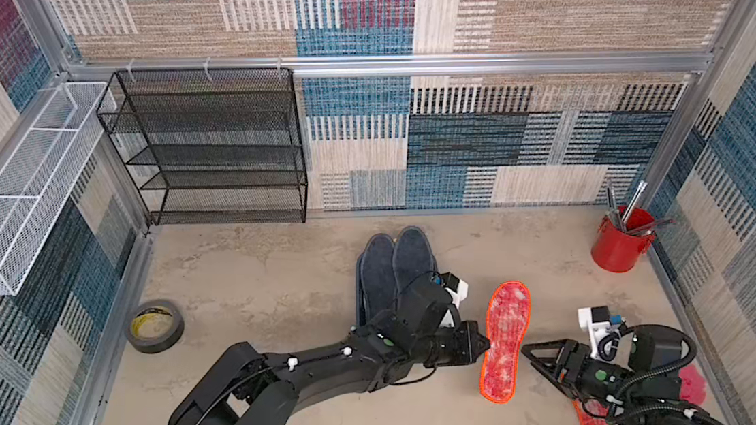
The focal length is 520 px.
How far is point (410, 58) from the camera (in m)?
0.97
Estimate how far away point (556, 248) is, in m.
1.17
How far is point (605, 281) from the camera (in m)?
1.12
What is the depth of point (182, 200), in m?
1.22
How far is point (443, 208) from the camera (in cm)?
127.7
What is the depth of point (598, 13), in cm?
91.0
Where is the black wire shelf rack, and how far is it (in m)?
(197, 141), 1.105 m
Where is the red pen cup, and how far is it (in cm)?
(624, 233), 104.8 cm
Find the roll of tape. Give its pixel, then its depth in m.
(154, 325), 1.042 m
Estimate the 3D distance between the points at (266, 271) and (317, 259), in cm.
11.3
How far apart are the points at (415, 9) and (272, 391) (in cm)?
71.0
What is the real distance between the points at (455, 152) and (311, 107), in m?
0.33
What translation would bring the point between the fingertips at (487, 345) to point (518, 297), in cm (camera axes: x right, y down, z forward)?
7.1, -7.8, 6.1
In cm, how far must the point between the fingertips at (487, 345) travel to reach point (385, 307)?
22.9
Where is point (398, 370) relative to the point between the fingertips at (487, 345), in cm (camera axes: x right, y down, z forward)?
-16.2, 0.1, -19.4
